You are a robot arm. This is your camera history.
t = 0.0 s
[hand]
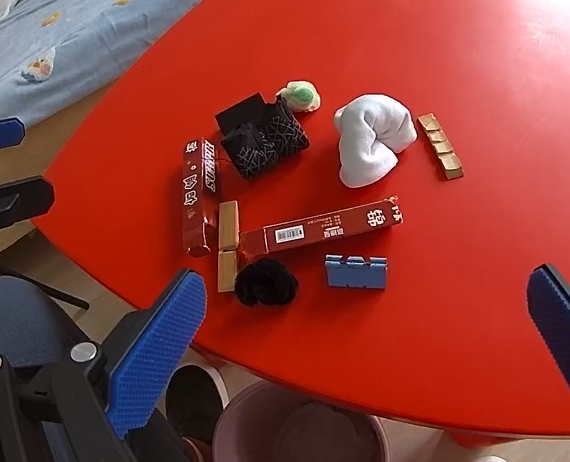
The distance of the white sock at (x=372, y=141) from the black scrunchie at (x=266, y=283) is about 0.103 m.
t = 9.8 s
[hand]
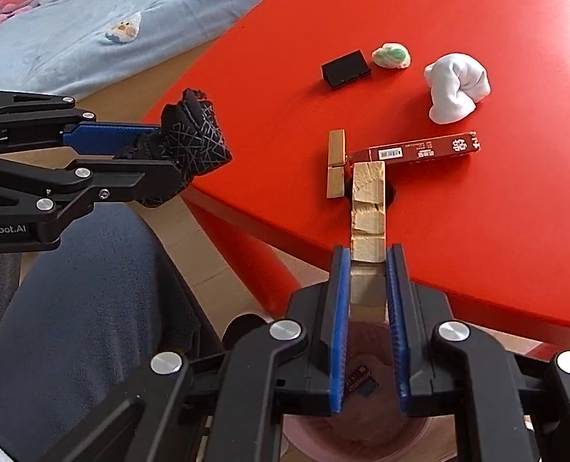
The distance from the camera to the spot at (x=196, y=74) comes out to 0.405 m.
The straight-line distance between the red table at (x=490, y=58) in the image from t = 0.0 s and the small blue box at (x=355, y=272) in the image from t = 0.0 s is 0.235 m.
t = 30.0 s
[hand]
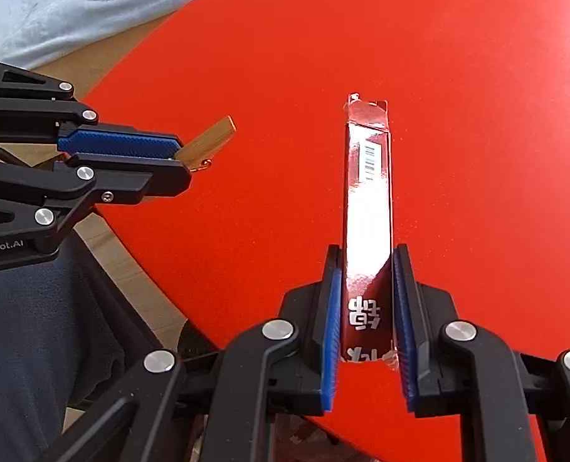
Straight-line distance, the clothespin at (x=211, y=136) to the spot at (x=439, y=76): 0.152 m.
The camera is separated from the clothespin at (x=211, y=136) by 0.168 m.
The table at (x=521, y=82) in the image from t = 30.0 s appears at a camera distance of 0.200 m.
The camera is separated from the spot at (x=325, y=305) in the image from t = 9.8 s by 0.096 m.
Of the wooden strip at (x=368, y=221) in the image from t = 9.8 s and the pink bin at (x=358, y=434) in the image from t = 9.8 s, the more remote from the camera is the pink bin.
